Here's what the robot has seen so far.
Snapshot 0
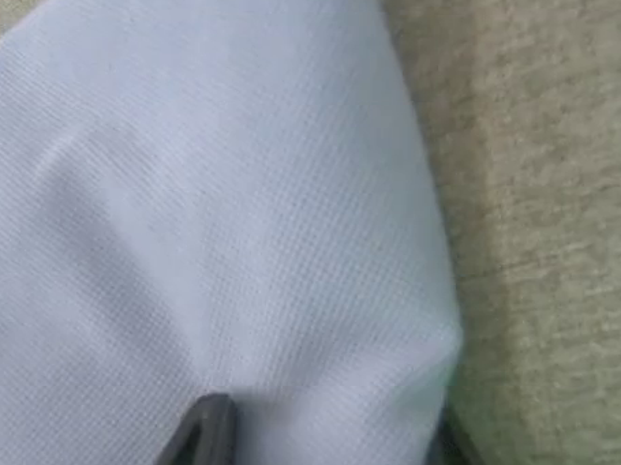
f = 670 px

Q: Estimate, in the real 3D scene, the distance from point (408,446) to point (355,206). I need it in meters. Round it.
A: 0.03
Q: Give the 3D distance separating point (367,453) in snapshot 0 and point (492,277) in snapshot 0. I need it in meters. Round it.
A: 0.03
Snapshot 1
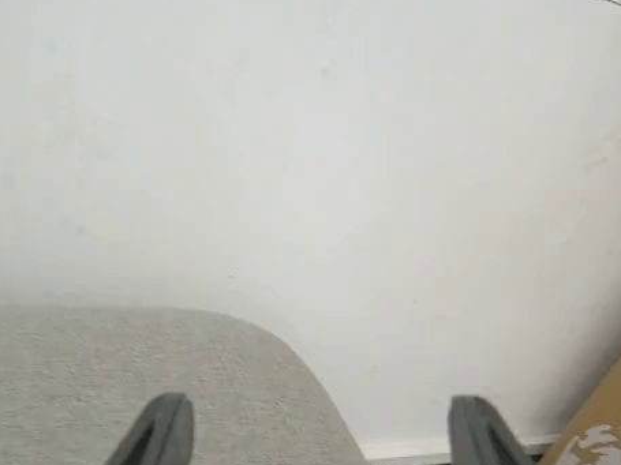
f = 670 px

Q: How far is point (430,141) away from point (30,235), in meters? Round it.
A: 0.31
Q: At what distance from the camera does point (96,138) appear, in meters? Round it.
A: 0.46
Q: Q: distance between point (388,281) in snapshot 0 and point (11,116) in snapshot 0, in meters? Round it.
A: 0.10
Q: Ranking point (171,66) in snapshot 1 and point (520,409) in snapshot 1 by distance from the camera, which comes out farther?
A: point (520,409) in snapshot 1
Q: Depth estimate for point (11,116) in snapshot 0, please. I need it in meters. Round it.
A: 0.15
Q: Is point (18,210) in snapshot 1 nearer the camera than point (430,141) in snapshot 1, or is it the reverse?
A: point (18,210) in snapshot 1
